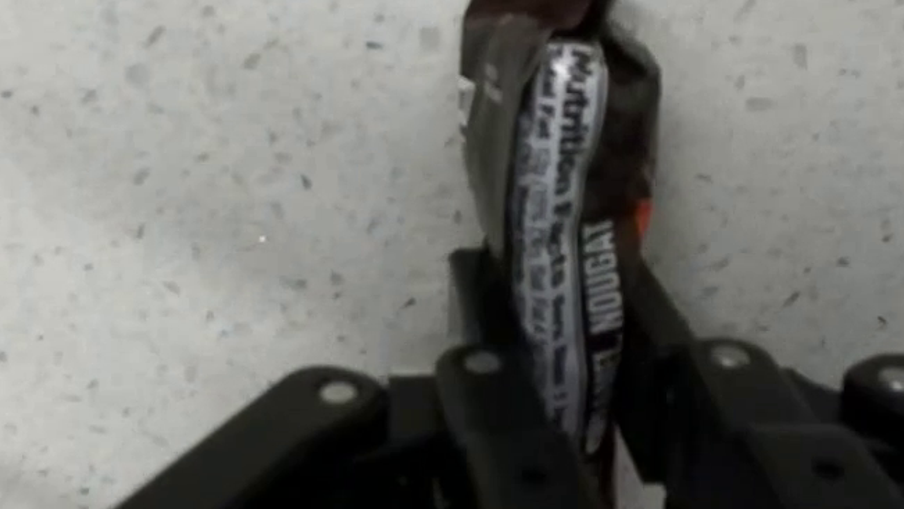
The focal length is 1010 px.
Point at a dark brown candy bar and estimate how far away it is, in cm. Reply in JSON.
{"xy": [561, 85], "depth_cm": 12.6}
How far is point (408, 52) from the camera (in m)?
0.16
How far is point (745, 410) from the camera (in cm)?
11.1
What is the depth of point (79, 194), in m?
0.17
